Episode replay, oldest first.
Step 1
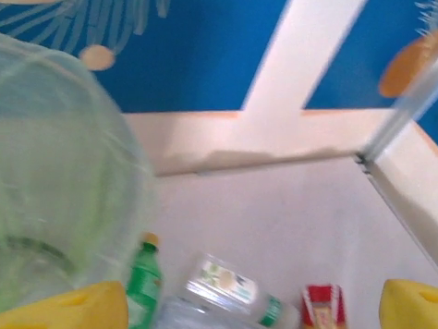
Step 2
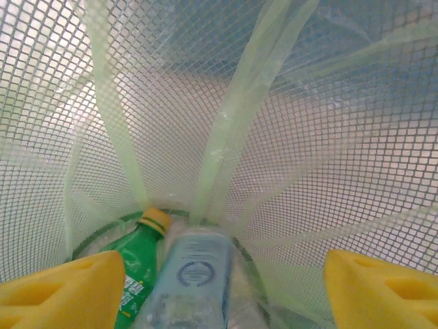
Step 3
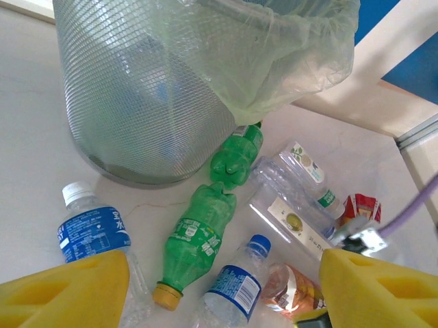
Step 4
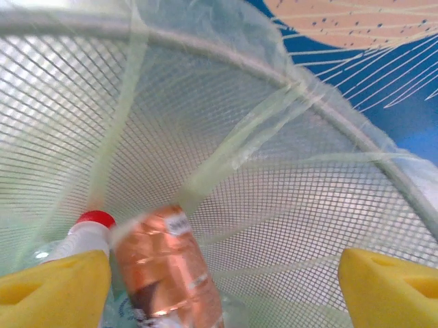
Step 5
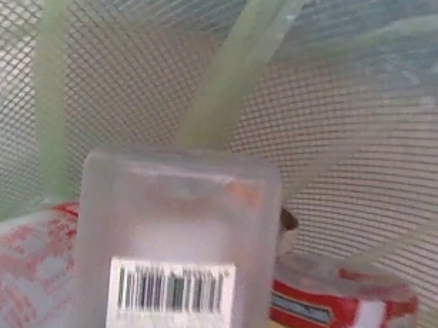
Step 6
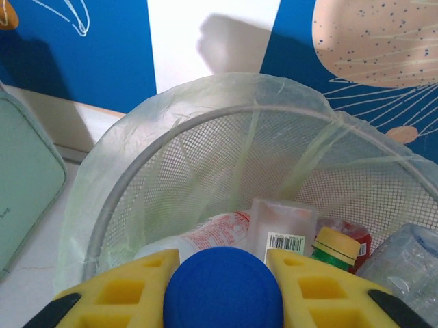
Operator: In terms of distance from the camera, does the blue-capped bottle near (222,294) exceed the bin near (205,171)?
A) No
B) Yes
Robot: A
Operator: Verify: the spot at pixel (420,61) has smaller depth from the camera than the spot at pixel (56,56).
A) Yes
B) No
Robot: A
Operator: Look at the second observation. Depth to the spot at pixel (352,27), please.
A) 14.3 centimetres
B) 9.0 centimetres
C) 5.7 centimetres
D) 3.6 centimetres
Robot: B
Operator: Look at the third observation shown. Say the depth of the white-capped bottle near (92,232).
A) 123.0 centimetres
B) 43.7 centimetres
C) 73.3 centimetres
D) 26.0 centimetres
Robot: D
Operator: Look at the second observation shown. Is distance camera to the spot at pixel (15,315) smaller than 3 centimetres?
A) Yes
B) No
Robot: B
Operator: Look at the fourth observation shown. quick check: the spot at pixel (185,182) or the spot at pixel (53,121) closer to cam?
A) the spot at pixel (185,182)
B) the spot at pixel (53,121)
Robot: B
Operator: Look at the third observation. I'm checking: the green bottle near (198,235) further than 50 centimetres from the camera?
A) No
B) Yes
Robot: A
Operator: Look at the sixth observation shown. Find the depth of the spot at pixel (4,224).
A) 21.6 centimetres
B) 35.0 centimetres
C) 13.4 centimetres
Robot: B
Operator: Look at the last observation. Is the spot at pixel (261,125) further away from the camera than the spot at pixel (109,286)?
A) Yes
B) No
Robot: A
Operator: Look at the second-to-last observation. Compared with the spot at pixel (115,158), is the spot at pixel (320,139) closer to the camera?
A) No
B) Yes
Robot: A
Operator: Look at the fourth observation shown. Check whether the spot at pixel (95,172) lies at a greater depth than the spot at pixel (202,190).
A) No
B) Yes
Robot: A
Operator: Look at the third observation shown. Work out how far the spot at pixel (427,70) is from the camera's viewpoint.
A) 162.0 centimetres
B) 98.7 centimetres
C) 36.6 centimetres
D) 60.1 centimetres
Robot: D
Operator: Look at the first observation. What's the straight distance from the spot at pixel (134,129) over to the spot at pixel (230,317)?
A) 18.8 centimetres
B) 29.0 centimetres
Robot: B
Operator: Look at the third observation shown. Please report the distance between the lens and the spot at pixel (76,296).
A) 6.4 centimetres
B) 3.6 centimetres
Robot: A
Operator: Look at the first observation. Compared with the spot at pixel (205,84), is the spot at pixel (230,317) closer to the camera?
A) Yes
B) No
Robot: A
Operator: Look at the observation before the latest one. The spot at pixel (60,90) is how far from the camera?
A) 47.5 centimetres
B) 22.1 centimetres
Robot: B
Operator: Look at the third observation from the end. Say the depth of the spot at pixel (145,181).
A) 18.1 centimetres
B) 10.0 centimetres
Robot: A
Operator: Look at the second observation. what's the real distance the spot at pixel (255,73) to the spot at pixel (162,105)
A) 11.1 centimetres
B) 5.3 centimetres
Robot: B
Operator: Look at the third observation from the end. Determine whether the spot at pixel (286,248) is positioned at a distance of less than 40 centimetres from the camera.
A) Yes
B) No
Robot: A
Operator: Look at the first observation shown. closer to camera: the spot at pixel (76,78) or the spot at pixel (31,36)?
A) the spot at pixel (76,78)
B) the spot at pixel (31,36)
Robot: A
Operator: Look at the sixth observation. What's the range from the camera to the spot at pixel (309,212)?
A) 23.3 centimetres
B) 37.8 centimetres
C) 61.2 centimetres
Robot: A
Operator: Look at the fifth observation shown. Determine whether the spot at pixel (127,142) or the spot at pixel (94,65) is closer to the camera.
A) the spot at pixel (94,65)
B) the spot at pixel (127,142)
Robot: A
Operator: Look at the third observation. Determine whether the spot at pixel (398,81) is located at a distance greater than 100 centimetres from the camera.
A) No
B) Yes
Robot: A
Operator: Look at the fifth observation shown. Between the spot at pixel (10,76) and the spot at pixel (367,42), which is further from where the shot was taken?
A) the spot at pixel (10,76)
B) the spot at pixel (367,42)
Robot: A
